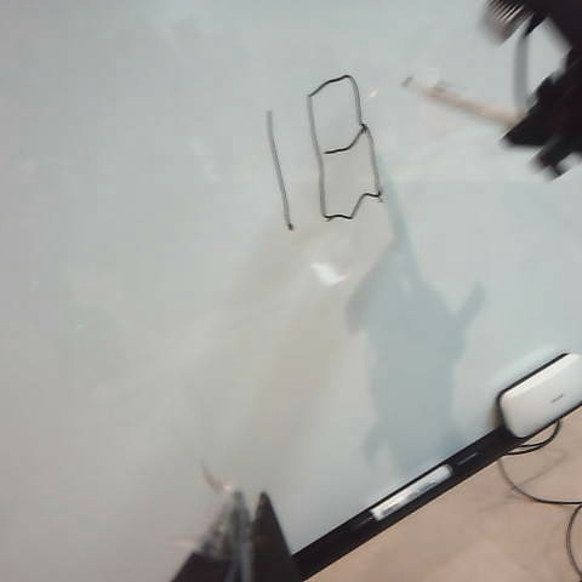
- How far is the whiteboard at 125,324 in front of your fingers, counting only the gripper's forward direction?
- Around 13.8 inches.
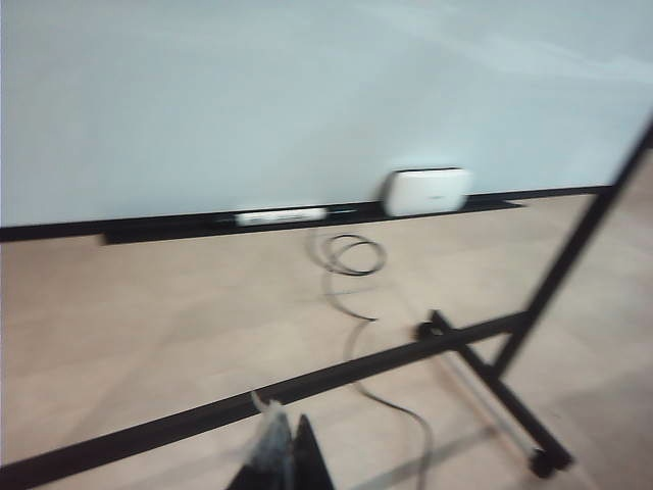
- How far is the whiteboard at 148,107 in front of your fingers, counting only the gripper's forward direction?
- Around 14.2 inches.
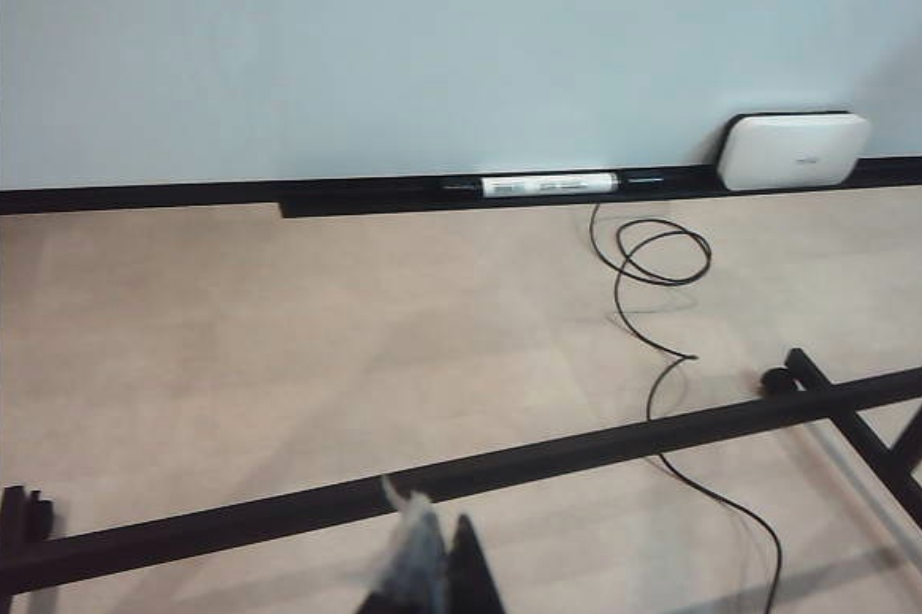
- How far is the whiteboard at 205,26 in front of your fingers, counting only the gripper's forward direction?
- Around 13.7 inches.
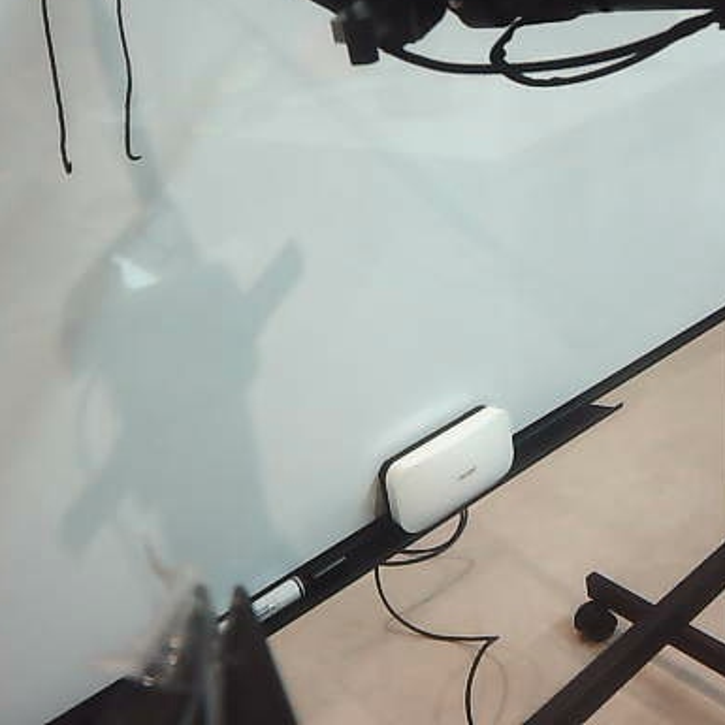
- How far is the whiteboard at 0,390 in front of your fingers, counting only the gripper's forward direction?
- Around 13.1 inches.
